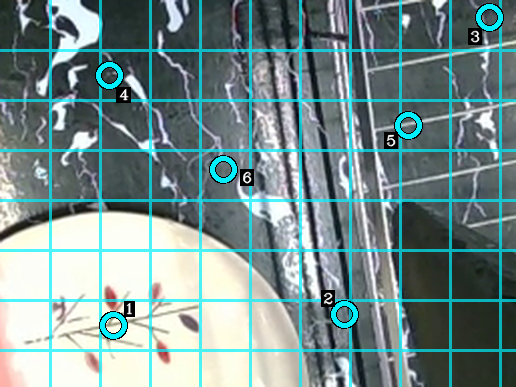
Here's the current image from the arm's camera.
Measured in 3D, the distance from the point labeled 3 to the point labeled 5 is 7 cm.
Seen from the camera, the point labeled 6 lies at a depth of 41 cm.
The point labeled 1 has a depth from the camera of 41 cm.
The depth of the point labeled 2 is 44 cm.
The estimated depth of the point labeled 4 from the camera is 39 cm.
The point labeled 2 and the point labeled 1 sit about 12 cm from each other.
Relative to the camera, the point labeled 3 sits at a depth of 42 cm.
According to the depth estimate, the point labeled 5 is 42 cm from the camera.
